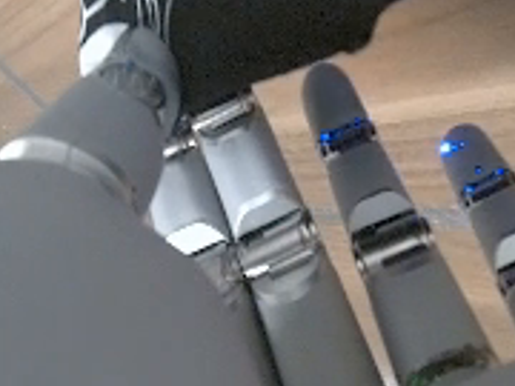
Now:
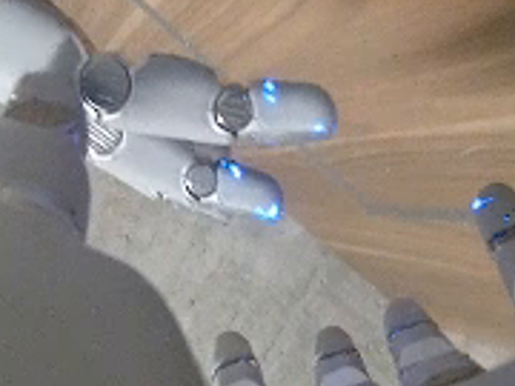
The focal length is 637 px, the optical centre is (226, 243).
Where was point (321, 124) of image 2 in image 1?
moved
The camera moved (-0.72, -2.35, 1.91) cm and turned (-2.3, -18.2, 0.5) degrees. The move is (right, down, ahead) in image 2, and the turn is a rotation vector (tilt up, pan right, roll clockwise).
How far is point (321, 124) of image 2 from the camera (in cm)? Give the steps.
In image 1: it moved, so can't triangulate
Depth by eye: about 20.3 cm
